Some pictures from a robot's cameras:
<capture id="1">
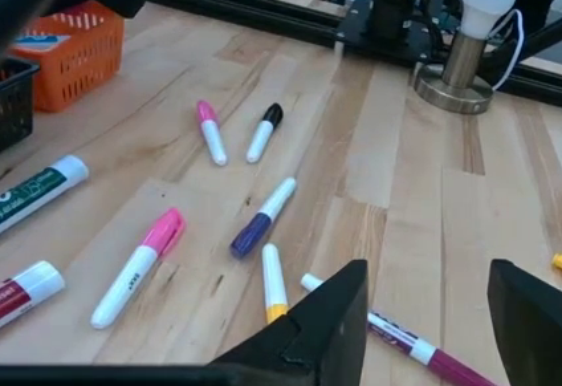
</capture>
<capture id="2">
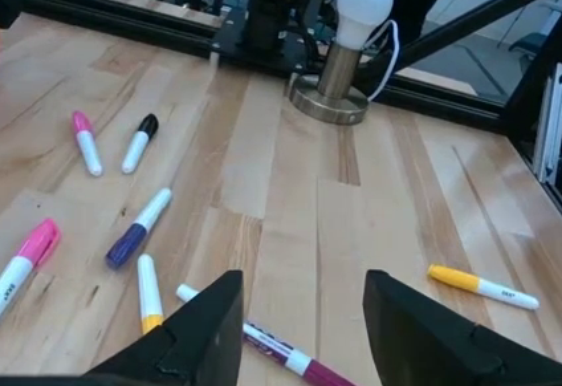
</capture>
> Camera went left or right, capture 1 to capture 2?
right
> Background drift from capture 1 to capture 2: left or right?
left
